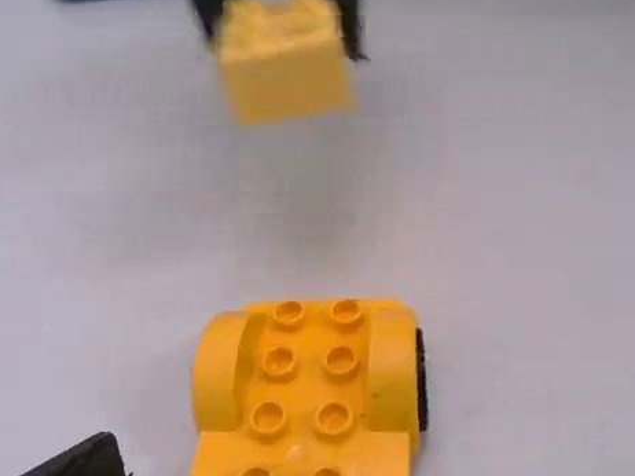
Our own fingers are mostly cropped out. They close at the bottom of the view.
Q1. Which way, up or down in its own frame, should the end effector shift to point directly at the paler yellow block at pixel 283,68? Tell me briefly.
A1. Move up.

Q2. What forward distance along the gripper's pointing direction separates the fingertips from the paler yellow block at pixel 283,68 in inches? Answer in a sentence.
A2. Measured along the approach axis, the fingertips are short of the paler yellow block at pixel 283,68 by 2.6 inches.

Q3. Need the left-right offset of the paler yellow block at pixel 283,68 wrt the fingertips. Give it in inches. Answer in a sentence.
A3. The TCP must translate sideways to align with the paler yellow block at pixel 283,68, by 1.0 inches left.

